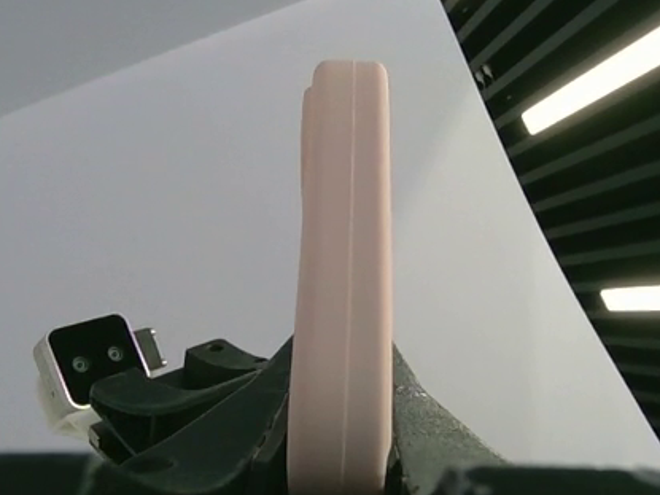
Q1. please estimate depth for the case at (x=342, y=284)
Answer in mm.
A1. Close to 86 millimeters.

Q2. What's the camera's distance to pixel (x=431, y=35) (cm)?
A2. Close to 96 centimeters.

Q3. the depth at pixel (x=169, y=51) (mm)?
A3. Pixel (x=169, y=51) sits about 862 millimeters away.

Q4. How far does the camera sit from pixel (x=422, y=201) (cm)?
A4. Roughly 93 centimeters from the viewpoint.

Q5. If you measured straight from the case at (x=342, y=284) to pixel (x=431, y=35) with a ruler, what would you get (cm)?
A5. My estimate is 95 centimeters.

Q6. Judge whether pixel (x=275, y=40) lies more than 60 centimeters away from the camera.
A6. yep

